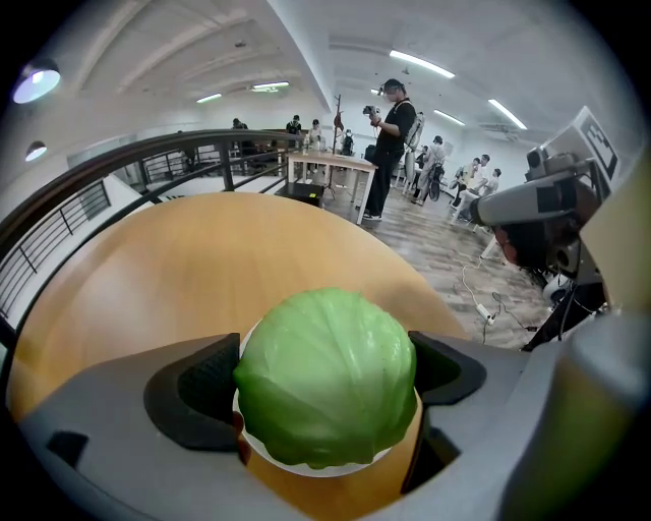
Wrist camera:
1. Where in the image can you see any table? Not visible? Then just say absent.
x=328, y=158
